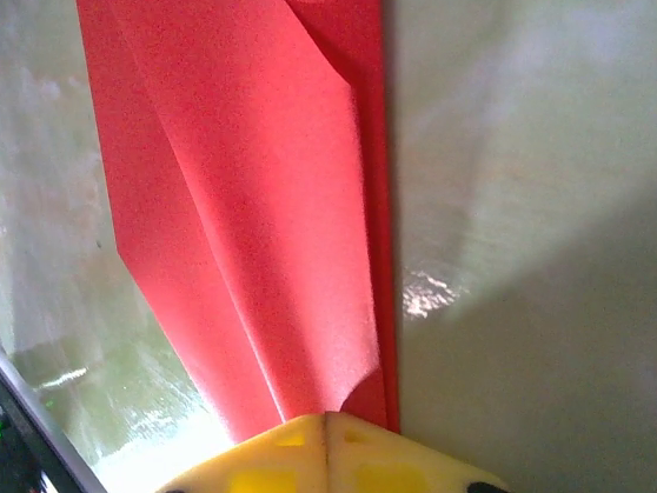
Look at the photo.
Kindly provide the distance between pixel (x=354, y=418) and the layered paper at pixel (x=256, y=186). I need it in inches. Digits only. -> 1.9
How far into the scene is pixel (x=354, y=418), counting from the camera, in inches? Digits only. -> 3.4
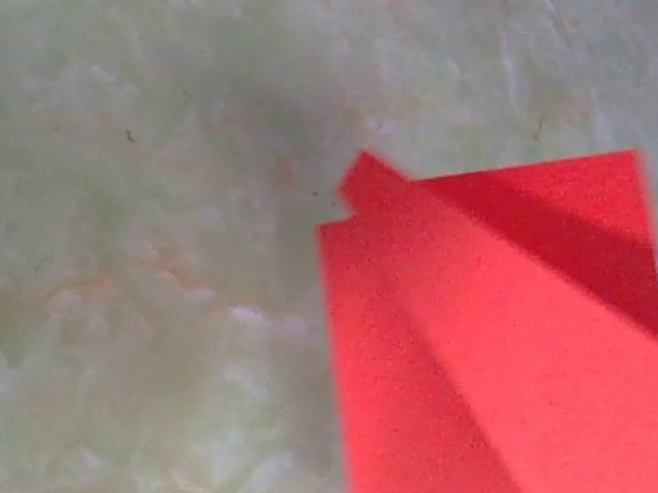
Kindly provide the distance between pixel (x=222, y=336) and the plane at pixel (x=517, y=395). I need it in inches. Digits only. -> 4.0
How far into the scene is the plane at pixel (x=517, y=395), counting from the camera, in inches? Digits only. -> 7.1
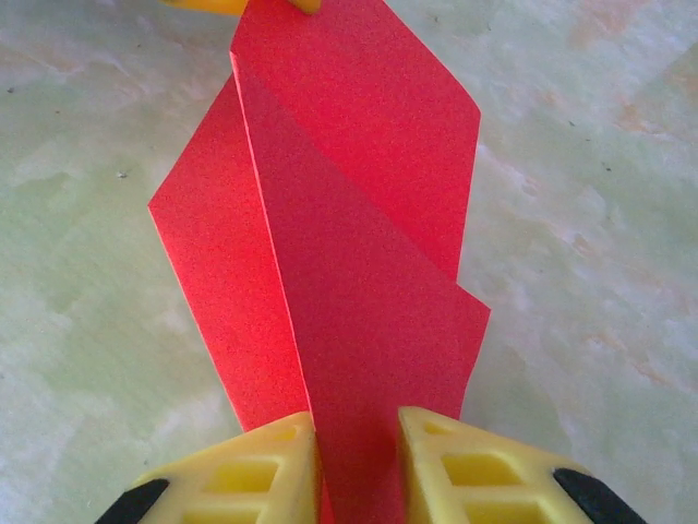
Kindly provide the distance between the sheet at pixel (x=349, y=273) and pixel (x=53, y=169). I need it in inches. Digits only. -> 3.7
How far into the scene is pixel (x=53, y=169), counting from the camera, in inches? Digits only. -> 4.8
